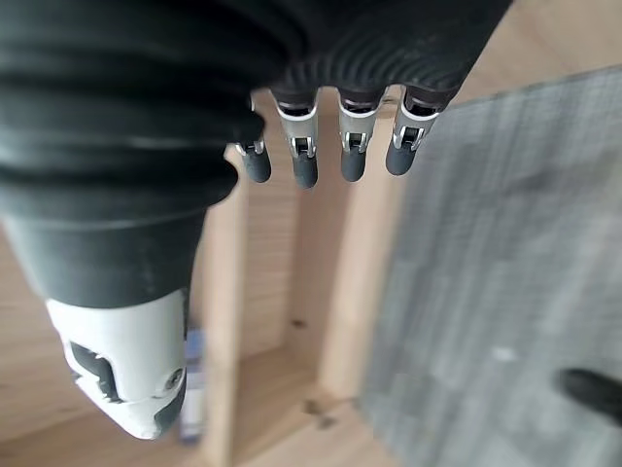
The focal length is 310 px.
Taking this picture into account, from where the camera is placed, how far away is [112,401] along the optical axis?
7.1 centimetres

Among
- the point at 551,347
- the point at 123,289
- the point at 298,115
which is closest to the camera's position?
the point at 123,289

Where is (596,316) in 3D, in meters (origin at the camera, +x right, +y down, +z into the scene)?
(0.518, 0.119, 0.518)

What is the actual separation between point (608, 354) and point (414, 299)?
357mm

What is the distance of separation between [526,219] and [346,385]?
637 millimetres

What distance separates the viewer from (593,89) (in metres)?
0.49

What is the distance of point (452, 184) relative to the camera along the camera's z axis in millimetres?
681

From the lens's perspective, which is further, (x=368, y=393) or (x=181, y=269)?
(x=368, y=393)

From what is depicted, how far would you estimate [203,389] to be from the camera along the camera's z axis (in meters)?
0.71

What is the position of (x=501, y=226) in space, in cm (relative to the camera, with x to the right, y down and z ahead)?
(41.5, -4.3, 61.6)

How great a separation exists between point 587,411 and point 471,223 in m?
0.39

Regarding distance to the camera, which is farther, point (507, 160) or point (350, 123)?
point (507, 160)

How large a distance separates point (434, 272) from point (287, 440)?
21.82 inches

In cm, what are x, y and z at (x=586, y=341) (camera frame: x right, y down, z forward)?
(51.2, 16.4, 53.0)

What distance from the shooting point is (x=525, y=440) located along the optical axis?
0.61 m

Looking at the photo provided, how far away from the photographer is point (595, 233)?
509 mm

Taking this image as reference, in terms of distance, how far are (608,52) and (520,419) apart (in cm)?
65.0

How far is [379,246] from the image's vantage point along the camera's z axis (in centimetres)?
81.0

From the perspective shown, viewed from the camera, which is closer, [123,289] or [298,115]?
[123,289]

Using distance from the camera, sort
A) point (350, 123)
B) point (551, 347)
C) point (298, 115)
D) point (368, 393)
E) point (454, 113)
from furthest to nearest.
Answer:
point (368, 393)
point (454, 113)
point (551, 347)
point (350, 123)
point (298, 115)

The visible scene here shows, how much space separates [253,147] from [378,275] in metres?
0.75

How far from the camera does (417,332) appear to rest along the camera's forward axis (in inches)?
30.54

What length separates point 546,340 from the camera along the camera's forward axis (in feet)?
1.89
